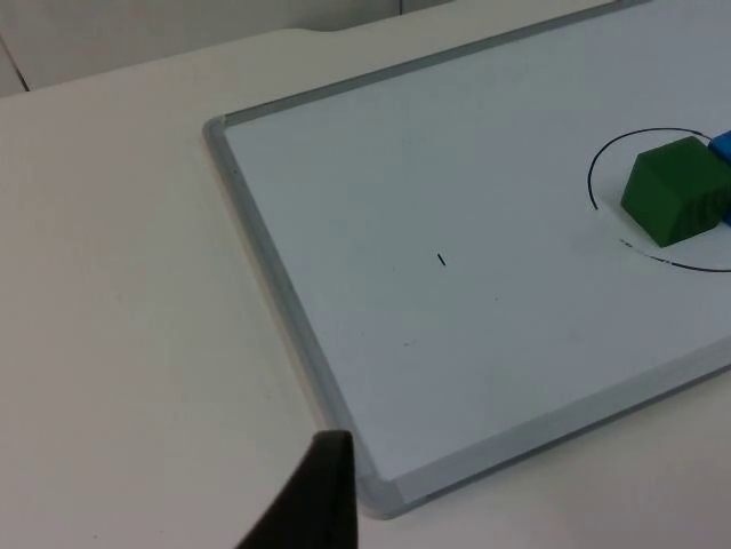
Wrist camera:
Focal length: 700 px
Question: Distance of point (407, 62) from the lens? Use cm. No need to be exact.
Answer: I'd say 66 centimetres.

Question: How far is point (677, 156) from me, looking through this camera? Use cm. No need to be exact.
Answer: The depth is 49 centimetres.

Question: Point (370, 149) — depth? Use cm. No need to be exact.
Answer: It's 58 centimetres away.

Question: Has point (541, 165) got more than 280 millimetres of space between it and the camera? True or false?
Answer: true

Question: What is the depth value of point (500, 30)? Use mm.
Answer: Depth: 701 millimetres.

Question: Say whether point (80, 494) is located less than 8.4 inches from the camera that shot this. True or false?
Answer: false

